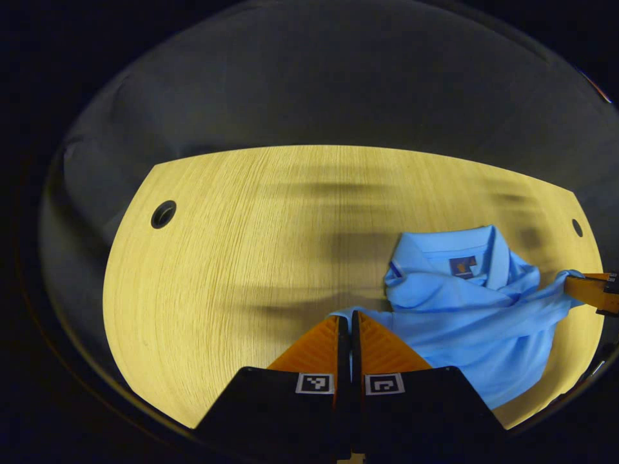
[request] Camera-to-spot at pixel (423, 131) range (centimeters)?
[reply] 25.5 centimeters.
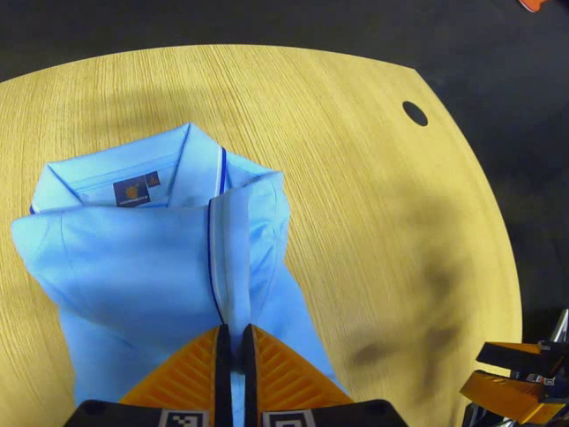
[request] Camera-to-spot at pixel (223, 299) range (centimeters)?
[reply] 16.5 centimeters.
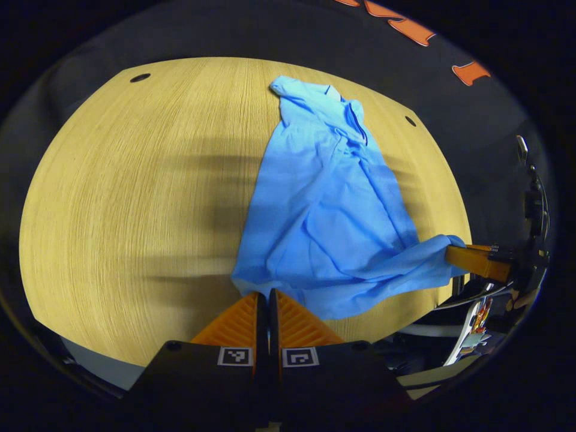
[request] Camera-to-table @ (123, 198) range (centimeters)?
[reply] 17.4 centimeters.
